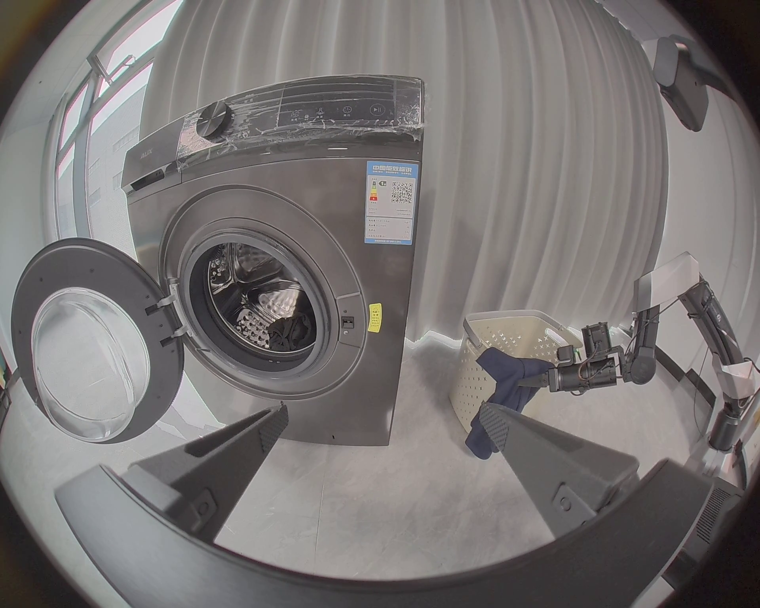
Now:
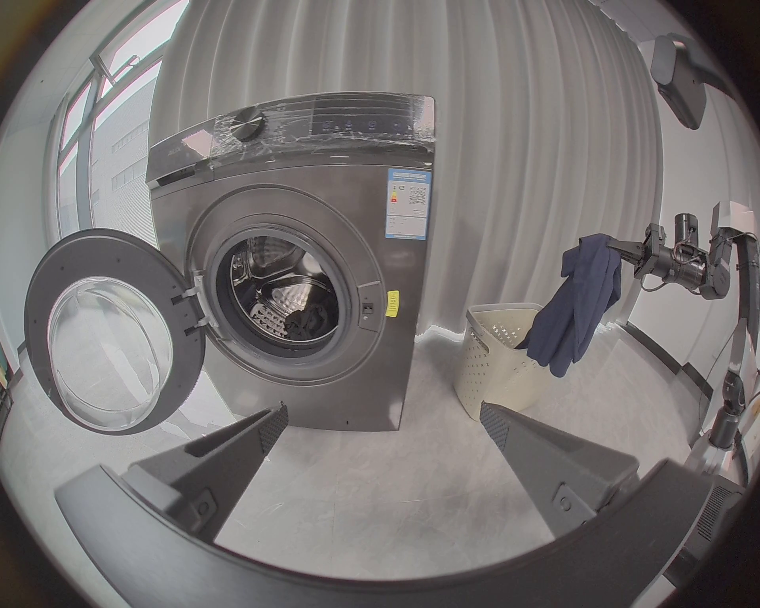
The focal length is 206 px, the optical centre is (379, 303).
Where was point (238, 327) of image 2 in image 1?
[216, 338]
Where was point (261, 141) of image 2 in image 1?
[225, 138]
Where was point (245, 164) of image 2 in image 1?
[212, 164]
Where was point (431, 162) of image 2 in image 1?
[418, 152]
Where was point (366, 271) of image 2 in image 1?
[344, 281]
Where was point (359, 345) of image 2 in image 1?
[341, 360]
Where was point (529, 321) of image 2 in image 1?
[531, 329]
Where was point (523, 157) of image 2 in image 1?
[526, 155]
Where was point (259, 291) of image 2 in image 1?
[245, 296]
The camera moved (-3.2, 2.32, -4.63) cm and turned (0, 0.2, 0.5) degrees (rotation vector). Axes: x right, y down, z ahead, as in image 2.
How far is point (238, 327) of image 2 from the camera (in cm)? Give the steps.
Match in image 1: (216, 338)
Lens distortion: too large to triangulate
Depth ≈ 44.2 cm
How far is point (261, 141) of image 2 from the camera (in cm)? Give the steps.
Match in image 1: (225, 138)
Lens distortion: too large to triangulate
Depth ≈ 24.2 cm
